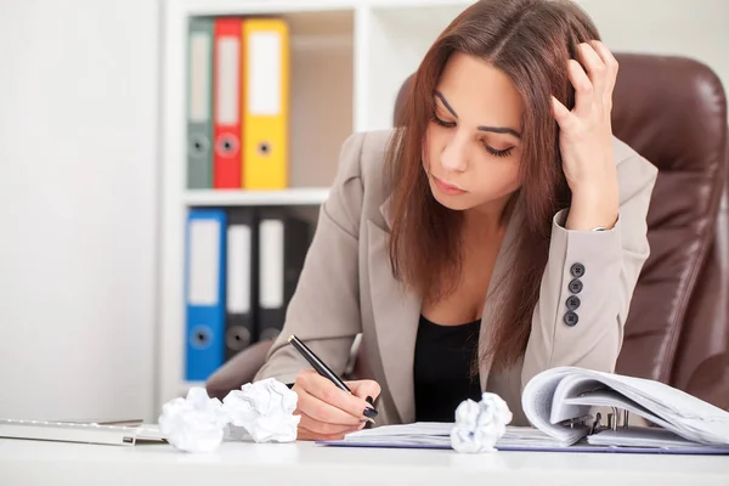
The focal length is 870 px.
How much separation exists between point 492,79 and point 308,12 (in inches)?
46.9

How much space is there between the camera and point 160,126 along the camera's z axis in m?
2.14

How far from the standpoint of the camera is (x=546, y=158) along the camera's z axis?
108 cm

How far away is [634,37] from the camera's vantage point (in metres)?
2.15

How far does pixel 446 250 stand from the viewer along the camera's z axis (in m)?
1.31

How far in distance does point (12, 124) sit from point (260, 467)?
1.09 metres

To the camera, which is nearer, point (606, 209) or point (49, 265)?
point (606, 209)

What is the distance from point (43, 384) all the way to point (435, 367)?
0.74 m

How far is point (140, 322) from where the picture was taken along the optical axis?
2.08m

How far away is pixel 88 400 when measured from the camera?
1.83m

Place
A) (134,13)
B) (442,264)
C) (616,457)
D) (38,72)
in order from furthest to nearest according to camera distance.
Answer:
1. (134,13)
2. (38,72)
3. (442,264)
4. (616,457)

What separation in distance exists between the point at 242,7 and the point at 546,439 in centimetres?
159

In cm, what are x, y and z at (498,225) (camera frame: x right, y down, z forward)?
(21, -3, 136)

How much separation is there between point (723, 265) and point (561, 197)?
528 mm

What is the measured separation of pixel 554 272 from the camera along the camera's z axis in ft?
3.50

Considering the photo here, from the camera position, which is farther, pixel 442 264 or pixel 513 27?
pixel 442 264

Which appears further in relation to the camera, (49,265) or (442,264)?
(49,265)

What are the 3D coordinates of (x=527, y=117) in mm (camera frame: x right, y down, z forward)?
(194, -149, 1036)

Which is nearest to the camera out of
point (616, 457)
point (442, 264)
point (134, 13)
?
point (616, 457)

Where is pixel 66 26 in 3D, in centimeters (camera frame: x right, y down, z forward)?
(-58, -42, 169)

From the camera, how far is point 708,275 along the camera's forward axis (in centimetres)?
154

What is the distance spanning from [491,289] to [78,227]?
3.00 ft

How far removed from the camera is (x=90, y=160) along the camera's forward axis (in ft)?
5.88
